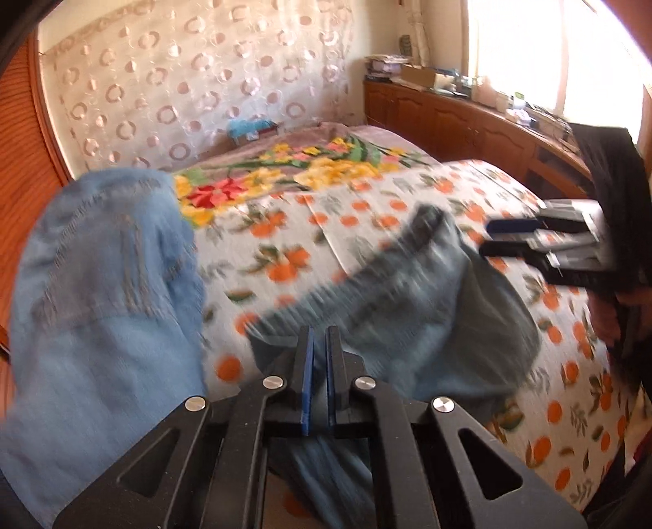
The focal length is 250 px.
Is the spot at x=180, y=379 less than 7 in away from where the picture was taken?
yes
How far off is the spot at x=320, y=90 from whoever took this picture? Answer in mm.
1581 mm.
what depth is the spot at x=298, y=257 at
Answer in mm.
I'd say 231 mm.
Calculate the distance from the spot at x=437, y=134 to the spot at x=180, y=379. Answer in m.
Approximately 1.78 m.
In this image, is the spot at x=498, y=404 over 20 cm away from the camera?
no
